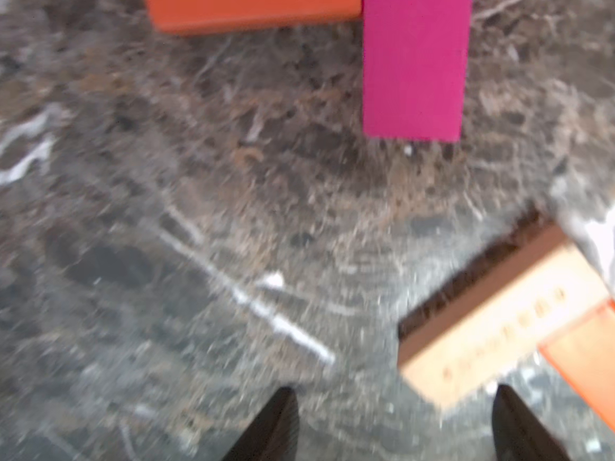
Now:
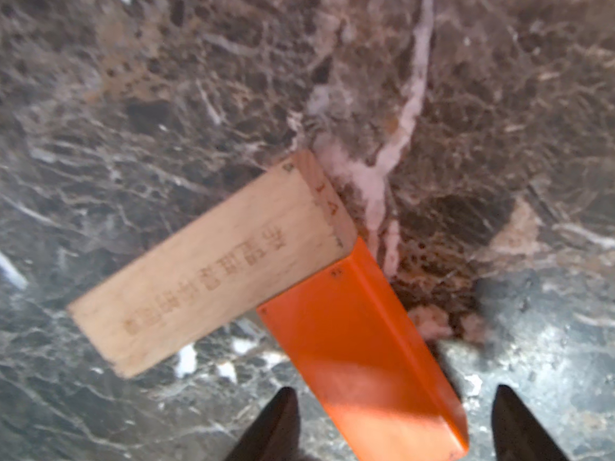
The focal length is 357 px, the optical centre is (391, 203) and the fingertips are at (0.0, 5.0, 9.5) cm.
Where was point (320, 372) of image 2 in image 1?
[588, 378]
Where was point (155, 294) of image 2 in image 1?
[467, 350]
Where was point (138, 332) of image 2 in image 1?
[452, 378]
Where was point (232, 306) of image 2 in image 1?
[525, 347]
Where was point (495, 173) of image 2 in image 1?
out of view
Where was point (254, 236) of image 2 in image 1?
[542, 297]
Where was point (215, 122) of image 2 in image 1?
[478, 219]
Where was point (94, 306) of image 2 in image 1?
[419, 366]
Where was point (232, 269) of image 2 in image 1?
[525, 323]
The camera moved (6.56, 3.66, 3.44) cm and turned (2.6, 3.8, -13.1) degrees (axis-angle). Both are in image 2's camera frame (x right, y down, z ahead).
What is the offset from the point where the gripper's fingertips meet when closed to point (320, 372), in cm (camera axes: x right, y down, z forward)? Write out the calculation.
In image 1: (588, 378)
Lens distortion: small
Corrected for the turn = (588, 378) rotated by (-2.6, -3.8, 13.1) degrees = (517, 431)
Shift in x = 517 − 320 = 197 px
Pixels from centre = 517 − 391 = 126 px
Depth = (focal length × move right − pixels from centre × move ahead) / shift = (357 × 6.56 − 126 × 3.44) / 197 = (2341.92 − 433.44) / 197 = 1908.48 / 197 = 9.7 cm
Right of the camera ≈ -1.9 cm
Down from the camera ≈ 4.3 cm
From the fingertips = (right, down, depth) − fingertips = (-1.9, 4.3, 9.7) − (0.0, 5.0, 9.5) = (-1.9, -0.7, 0.2) cm
Between the fingers? yes
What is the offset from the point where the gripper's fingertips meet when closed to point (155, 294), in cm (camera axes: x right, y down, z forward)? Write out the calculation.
In image 1: (467, 350)
Lens distortion: small
Corrected for the turn = (467, 350) rotated by (-2.6, -3.8, 13.1) degrees = (407, 379)
Shift in x = 407 − 155 = 252 px
Pixels from centre = 407 − 391 = 16 px
Depth = (focal length × move right − pixels from centre × move ahead) / shift = (357 × 6.56 − 16 × 3.44) / 252 = (2341.92 − 55.04) / 252 = 2286.88 / 252 = 9.1 cm
Right of the camera = (x − centre x) × depth / focal length = (155 − 391) × 9.1 / 357 = -6.0 cm
Down from the camera = (y − centre y) × depth / focal length = (294 − 203) × 9.1 / 357 = 2.3 cm
From the fingertips = (right, down, depth) − fingertips = (-6.0, 2.3, 9.1) − (0.0, 5.0, 9.5) = (-6.0, -2.7, -0.4) cm
Between the fingers? no
